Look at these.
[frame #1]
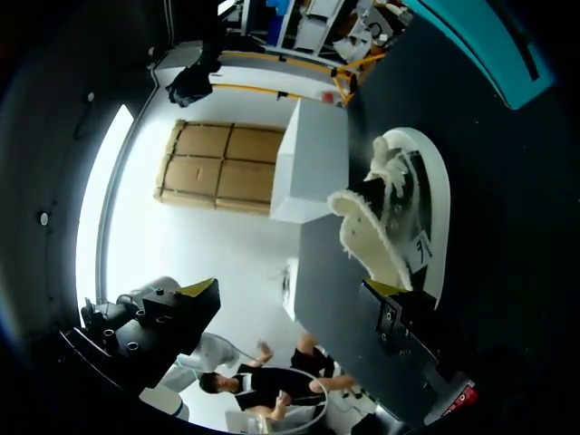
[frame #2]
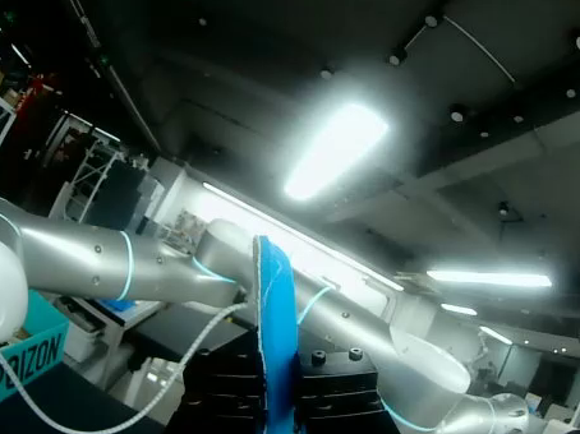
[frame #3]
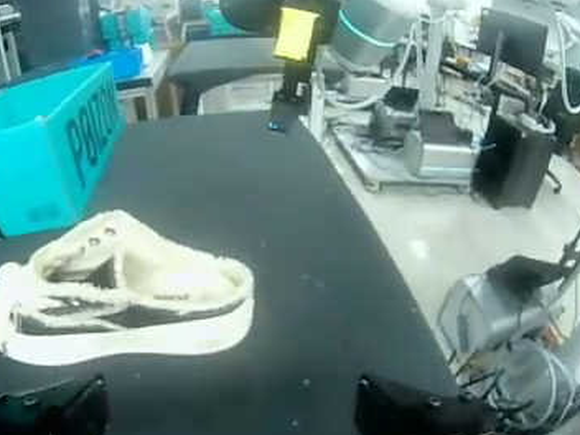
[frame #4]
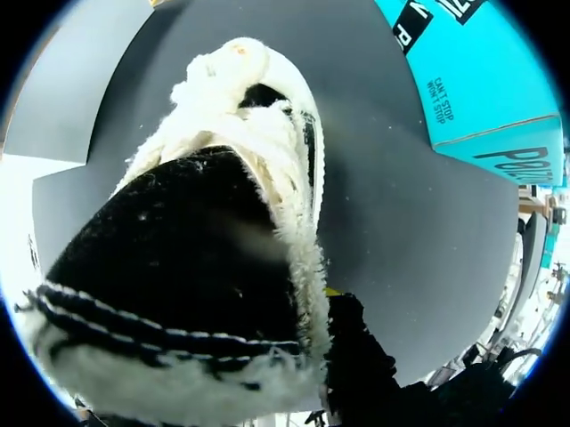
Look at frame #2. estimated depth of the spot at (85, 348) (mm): 1171
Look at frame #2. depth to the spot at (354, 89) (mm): 2467
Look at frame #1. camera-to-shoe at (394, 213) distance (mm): 160
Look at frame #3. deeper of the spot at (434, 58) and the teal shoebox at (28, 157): spot at (434, 58)
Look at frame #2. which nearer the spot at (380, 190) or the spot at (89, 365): spot at (89, 365)
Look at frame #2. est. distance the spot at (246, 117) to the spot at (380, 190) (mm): 2286
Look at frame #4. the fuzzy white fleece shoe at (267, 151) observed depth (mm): 55
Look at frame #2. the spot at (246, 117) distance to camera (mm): 3962
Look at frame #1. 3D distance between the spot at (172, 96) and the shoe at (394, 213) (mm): 1816
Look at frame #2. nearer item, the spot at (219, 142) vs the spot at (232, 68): spot at (232, 68)
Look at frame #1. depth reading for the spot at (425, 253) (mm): 156
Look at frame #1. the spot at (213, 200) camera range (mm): 1464
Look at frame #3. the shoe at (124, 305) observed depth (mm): 209
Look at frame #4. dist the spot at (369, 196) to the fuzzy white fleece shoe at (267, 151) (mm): 112
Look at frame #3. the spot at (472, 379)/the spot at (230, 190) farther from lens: spot at (472, 379)
